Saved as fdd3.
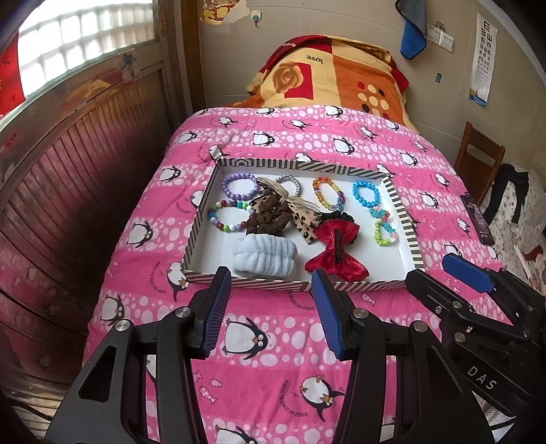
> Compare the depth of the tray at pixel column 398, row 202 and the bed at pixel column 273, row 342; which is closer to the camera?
The bed
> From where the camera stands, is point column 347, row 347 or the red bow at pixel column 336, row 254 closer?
Point column 347, row 347
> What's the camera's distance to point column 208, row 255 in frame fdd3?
283 millimetres
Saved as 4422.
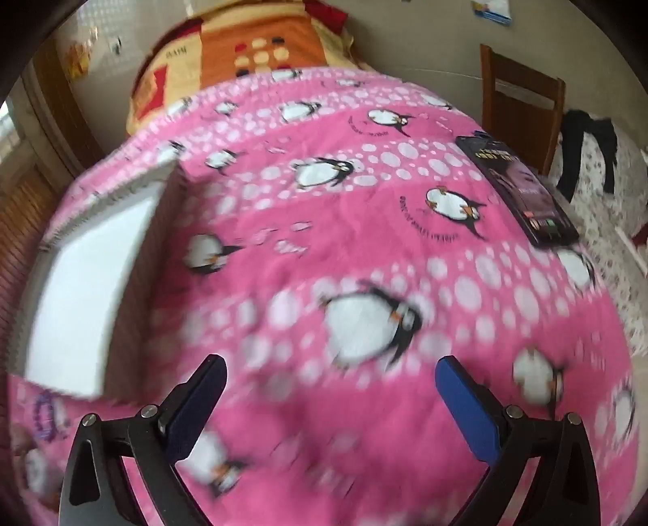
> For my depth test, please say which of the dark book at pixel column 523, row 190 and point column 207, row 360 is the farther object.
The dark book at pixel column 523, row 190
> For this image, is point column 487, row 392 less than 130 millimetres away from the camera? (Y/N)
Y
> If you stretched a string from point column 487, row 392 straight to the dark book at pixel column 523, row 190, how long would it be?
206 millimetres
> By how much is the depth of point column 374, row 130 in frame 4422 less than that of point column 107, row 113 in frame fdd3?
96 millimetres
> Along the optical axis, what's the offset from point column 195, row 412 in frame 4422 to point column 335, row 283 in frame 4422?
70 millimetres
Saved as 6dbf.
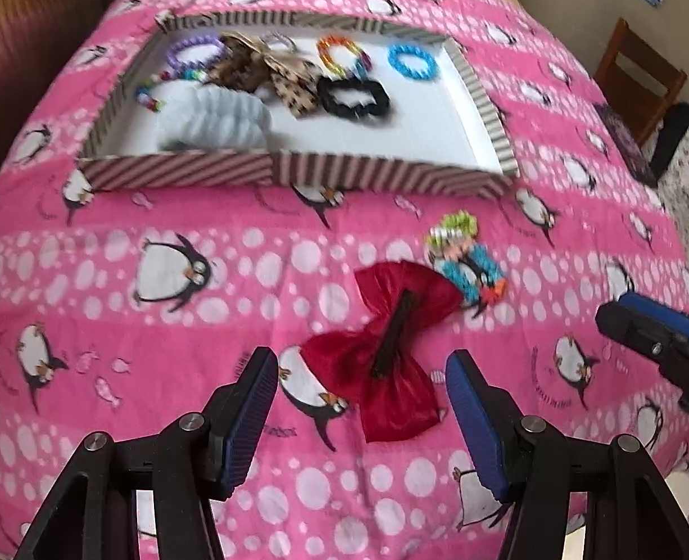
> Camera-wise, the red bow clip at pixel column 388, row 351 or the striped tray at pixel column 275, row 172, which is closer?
The red bow clip
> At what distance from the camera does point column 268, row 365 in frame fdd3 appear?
201 millimetres
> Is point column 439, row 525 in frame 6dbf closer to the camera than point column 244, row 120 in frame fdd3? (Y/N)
Y
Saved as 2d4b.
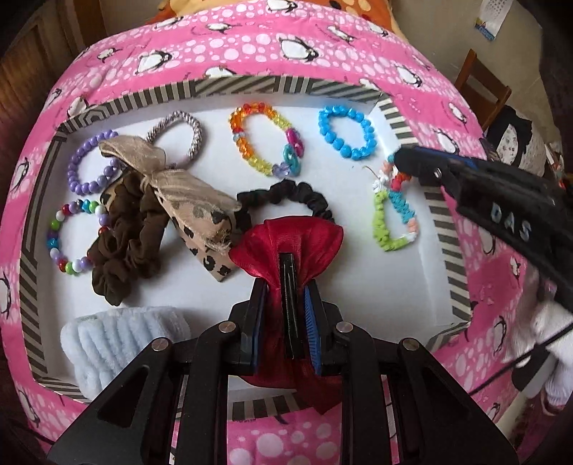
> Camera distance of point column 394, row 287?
149 millimetres
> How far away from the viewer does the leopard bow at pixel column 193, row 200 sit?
105 millimetres
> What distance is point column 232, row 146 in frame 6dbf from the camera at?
202 millimetres
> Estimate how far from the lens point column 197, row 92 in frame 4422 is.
302 millimetres
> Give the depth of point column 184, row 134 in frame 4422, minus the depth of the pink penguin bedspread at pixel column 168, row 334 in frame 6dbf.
91 millimetres
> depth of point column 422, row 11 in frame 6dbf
388 millimetres
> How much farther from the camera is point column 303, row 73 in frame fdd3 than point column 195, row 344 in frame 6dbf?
349 millimetres
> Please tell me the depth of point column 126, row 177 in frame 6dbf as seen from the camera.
200 millimetres
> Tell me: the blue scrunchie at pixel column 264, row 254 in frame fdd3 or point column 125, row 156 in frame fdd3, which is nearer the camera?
The blue scrunchie at pixel column 264, row 254 in frame fdd3
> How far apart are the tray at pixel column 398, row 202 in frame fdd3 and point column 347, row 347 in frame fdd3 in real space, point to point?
338 millimetres
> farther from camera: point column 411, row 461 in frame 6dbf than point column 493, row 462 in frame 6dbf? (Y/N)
Y
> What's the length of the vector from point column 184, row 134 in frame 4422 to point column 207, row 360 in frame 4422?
351 millimetres
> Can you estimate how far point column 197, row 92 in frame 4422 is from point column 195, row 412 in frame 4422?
494 millimetres
